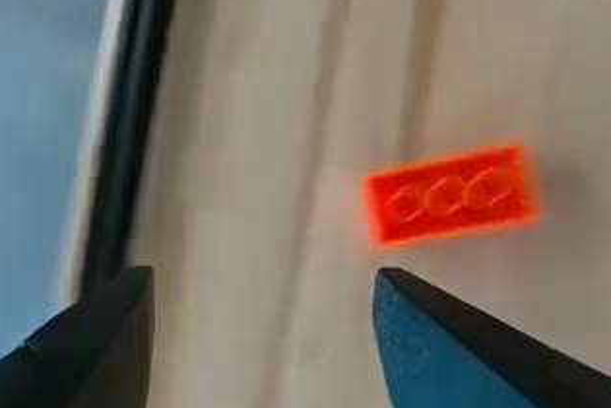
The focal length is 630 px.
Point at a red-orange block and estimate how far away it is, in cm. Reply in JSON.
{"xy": [456, 195], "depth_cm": 25.6}
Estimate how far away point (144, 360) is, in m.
0.10
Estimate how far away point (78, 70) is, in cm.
38.6
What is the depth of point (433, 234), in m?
0.26
